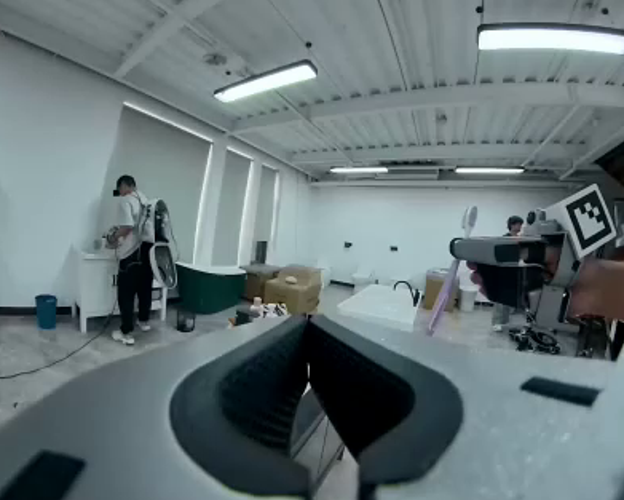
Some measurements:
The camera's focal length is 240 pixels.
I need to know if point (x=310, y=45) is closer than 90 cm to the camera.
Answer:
no
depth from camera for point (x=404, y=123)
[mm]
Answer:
Somewhere near 2896 mm.
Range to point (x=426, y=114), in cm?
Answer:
256.3 cm.
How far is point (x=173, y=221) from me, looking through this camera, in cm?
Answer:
Point (x=173, y=221) sits about 305.3 cm away.
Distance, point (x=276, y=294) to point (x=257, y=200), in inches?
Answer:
Best guess: 78.4 in.
